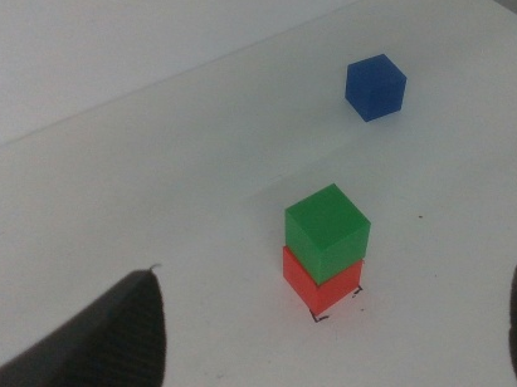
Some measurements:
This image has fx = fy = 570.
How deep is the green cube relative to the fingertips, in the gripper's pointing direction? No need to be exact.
~29 cm.

